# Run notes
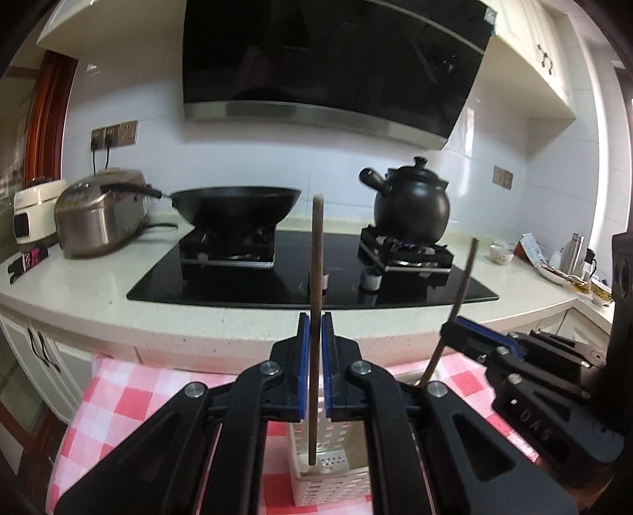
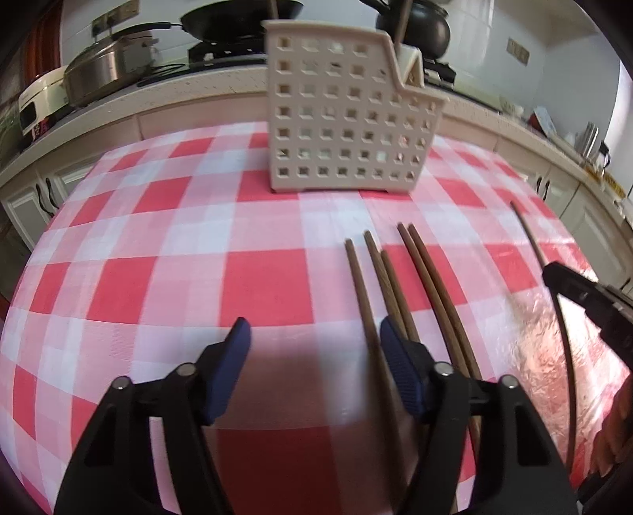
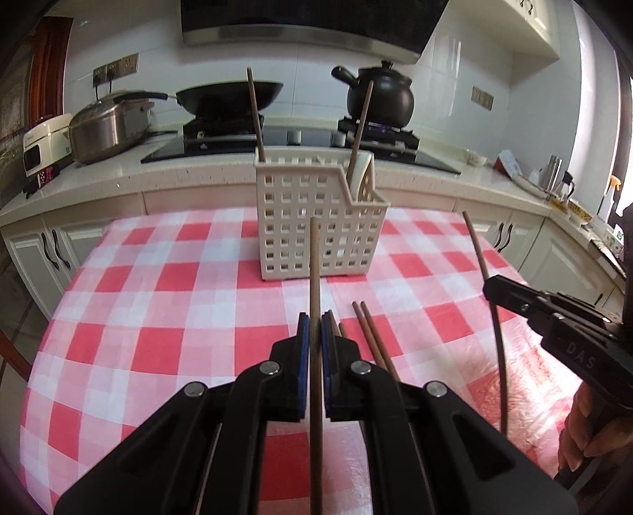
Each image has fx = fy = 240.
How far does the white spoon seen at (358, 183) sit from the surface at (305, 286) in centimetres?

14.6 centimeters

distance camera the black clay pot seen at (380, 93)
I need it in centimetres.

55.0 centimeters

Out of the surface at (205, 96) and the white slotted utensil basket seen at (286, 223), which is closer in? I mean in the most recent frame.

The white slotted utensil basket seen at (286, 223)

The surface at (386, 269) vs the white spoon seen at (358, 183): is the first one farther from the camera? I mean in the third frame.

Yes

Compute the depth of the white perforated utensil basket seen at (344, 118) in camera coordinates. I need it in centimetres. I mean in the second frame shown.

16.3 centimeters

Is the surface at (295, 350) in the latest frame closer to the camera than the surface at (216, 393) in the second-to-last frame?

No

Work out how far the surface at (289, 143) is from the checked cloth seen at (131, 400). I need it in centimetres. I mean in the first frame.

82.4 centimeters

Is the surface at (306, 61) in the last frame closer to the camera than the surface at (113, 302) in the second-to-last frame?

No

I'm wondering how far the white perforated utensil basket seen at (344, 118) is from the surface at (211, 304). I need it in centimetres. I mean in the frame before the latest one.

16.1 centimeters

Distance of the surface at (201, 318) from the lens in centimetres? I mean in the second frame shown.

13.1 centimeters

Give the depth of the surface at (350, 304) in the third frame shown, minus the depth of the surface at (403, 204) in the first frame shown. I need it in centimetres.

-26.2 centimeters

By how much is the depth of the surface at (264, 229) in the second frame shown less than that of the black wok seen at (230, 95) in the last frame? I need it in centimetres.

28.2 centimeters

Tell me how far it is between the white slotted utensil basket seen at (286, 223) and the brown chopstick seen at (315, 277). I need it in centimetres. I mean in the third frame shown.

11.8 centimeters

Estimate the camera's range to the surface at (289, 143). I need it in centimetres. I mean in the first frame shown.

76.5 centimeters

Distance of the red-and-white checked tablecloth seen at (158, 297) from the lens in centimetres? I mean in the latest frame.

25.4 centimeters

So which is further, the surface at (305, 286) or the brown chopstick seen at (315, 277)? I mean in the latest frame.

The surface at (305, 286)

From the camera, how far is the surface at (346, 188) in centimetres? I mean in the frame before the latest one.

22.4 centimeters

